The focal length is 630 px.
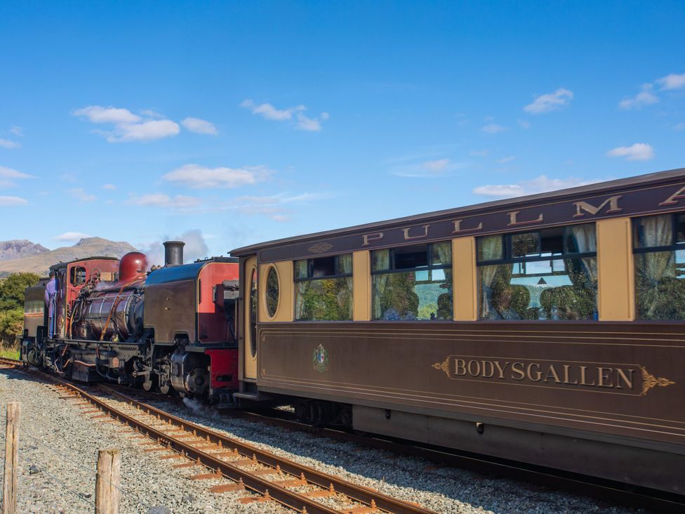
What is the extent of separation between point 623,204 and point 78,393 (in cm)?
1346

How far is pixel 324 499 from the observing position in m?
6.38

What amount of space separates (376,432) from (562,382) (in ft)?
9.43

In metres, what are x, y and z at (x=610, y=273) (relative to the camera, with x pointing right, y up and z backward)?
(2.38, -0.15, -5.57)

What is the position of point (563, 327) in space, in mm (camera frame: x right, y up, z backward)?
(2058, -658, -5859)

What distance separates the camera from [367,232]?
7.98 metres

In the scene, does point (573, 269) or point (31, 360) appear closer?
point (573, 269)

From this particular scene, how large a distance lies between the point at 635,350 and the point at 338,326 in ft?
12.9

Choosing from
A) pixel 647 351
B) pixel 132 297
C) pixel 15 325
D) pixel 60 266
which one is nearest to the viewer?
pixel 647 351

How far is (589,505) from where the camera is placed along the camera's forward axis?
18.9ft

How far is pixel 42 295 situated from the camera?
2089cm

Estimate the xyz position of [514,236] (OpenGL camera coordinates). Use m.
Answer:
(1.73, 0.21, -6.35)

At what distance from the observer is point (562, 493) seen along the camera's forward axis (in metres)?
6.14

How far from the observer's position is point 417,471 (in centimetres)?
722

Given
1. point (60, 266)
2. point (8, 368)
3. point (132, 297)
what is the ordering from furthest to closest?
point (8, 368) > point (60, 266) > point (132, 297)

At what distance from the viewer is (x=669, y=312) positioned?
17.1 feet

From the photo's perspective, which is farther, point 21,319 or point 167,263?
point 21,319

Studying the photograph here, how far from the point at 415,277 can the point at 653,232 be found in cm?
269

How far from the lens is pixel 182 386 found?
1196 cm

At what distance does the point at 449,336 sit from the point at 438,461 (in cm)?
181

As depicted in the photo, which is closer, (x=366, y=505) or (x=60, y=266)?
(x=366, y=505)

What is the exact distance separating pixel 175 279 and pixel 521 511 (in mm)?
8731

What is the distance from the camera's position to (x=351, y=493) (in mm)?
6352
